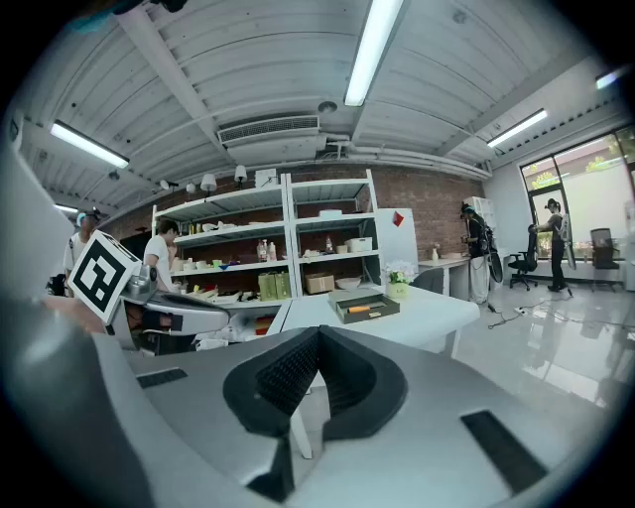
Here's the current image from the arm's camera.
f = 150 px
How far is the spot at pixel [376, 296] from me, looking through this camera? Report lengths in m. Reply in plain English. 0.67 m, roughly.
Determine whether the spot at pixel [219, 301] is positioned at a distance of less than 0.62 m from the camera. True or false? False.
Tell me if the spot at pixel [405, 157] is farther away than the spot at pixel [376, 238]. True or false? True.
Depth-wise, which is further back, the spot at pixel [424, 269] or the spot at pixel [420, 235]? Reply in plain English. The spot at pixel [420, 235] is the more distant one.
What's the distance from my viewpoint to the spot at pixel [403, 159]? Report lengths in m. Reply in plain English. It's about 2.08 m away.
